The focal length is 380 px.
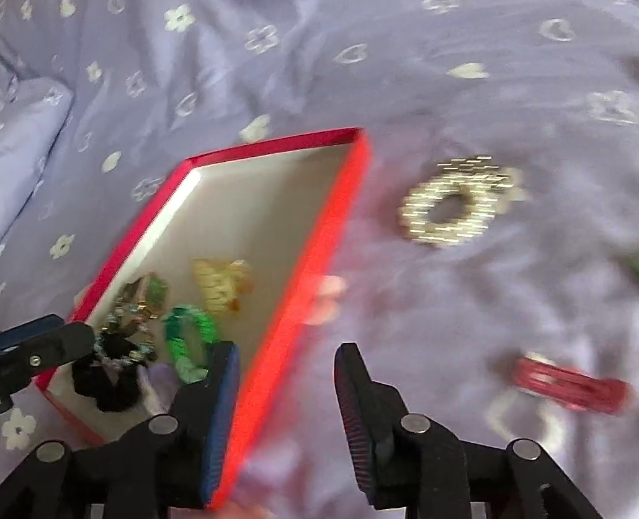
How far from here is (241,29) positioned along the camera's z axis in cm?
45.3

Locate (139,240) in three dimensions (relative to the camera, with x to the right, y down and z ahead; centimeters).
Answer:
(-17.5, -1.8, 34.4)

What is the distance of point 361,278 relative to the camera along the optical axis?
235mm

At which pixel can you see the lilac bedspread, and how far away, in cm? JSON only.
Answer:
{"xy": [334, 33], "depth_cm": 42.1}

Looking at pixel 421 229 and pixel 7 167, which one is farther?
pixel 7 167

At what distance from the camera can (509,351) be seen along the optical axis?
0.558 ft

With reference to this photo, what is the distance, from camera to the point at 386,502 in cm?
6.9

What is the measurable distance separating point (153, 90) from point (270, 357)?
1.665 ft

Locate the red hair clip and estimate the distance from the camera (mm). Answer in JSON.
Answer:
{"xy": [569, 386], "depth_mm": 142}

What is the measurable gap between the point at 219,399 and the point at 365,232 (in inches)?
7.41

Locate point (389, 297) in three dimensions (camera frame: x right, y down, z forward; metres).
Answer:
(0.040, 0.022, 0.218)

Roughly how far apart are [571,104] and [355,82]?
0.22m

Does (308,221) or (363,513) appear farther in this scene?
(308,221)

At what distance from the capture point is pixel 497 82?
29.1 centimetres

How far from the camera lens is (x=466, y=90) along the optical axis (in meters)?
0.30

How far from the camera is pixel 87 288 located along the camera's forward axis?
1.096ft

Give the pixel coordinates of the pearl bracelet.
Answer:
[455, 199]

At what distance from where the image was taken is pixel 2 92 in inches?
23.94

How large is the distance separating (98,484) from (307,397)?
0.14m

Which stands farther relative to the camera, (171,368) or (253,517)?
(171,368)
